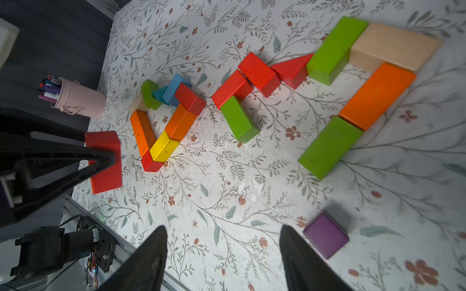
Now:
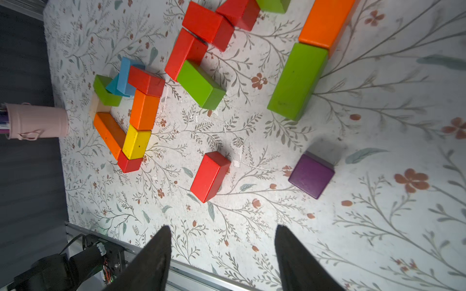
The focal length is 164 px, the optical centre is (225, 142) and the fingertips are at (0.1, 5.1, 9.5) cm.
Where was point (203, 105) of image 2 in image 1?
[238, 137]
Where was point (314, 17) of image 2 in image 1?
[357, 100]
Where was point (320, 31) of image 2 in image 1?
[359, 113]
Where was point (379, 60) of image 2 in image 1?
[406, 152]
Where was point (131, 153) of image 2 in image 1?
[157, 156]
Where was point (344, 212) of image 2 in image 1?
[349, 281]
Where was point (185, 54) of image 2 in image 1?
[233, 90]
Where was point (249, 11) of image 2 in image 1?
[299, 74]
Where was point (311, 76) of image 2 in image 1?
[344, 147]
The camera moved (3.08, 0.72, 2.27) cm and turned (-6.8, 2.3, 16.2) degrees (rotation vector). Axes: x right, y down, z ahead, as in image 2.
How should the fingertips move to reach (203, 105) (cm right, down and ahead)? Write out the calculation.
In image 1: (238, 137)
Lens distortion: small
Without the rotation = (238, 137) rotated by (6.8, -2.3, -16.2) degrees = (227, 115)
Parallax in x = 227 - 203 = 24 px
Pixels from centre = 227 - 225 = 2 px
Depth = (focal length · move right - pixels from centre · move ahead) / parallax = (164 · 3.08 - 2 · 2.27) / 24 = (505.12 - 4.54) / 24 = 500.58 / 24 = 20.9 cm
Right of the camera ≈ -2.9 cm
Down from the camera ≈ -4.5 cm
From the fingertips = (right, down, depth) - fingertips = (-2.9, -4.5, 20.9) - (0.1, 5.1, 9.5) = (-3.0, -9.6, 11.4) cm
Between the fingers? no
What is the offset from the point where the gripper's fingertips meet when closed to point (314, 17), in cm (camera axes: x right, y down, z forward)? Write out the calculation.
In image 1: (357, 100)
Lens distortion: small, but non-square pixels can throw off triangulation
Depth ≈ 14.0 cm
Right of the camera ≈ 7.6 cm
Down from the camera ≈ -10.0 cm
From the fingertips = (right, down, depth) - fingertips = (7.6, -10.0, 14.0) - (0.1, 5.1, 9.5) = (7.5, -15.1, 4.5) cm
Between the fingers? no
